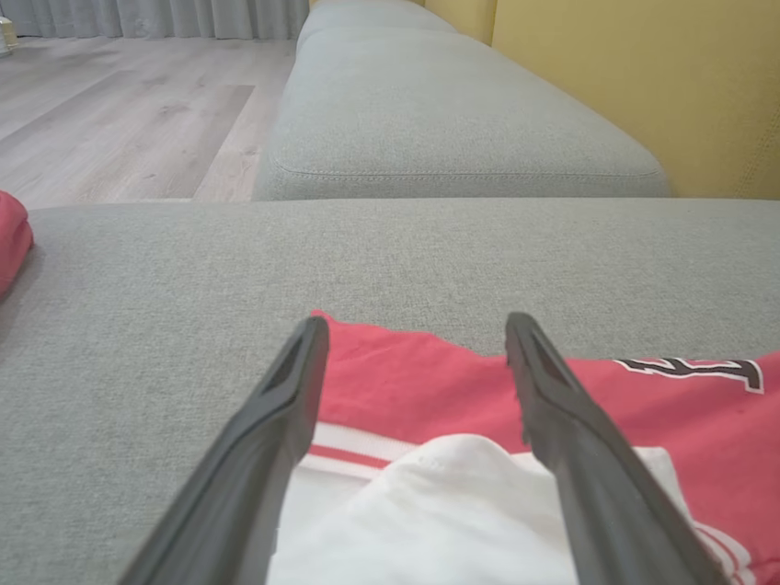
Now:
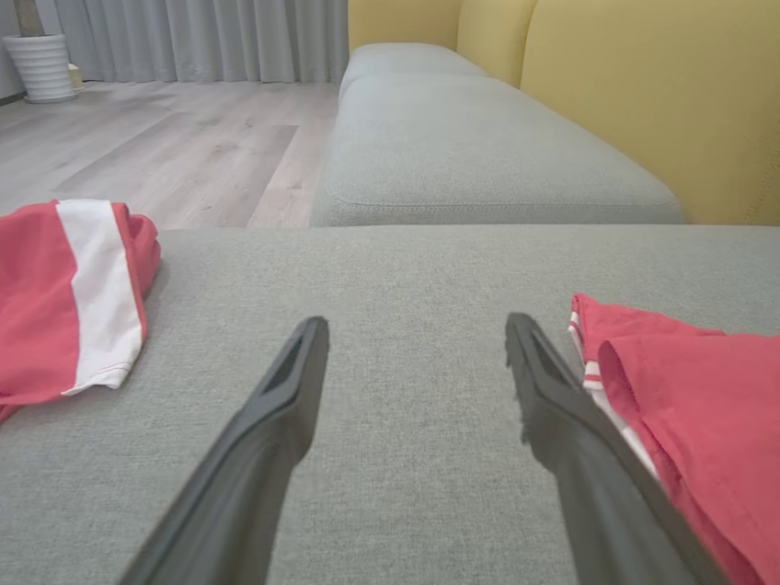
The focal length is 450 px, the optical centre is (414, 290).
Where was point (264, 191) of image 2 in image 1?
[215, 158]
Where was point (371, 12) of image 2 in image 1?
out of view
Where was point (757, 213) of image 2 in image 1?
[749, 185]
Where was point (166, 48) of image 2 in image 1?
out of view
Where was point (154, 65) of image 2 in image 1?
[97, 19]
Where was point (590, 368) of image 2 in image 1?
hidden
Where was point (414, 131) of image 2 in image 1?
[373, 88]
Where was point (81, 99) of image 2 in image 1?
[15, 56]
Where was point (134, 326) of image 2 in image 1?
out of view
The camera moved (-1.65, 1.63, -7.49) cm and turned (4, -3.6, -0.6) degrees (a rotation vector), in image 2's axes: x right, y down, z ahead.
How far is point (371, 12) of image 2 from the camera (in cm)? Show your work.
In image 1: out of view, so can't triangulate
Depth by eye: about 250.7 cm
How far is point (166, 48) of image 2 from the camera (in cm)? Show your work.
In image 1: out of view, so can't triangulate
Depth by eye: about 327.1 cm
